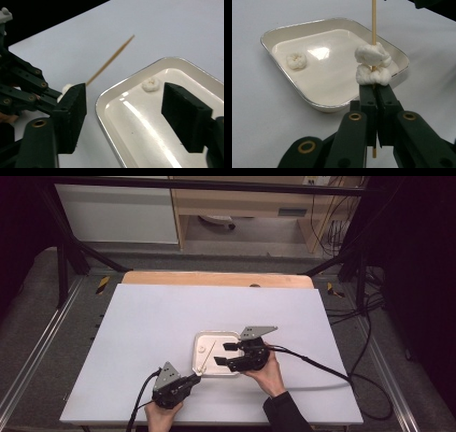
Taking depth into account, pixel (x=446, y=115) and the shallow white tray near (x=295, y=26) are 0.23 m apart.
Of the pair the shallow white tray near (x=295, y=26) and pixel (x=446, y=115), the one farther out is the shallow white tray near (x=295, y=26).
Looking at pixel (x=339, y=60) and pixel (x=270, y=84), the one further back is pixel (x=339, y=60).
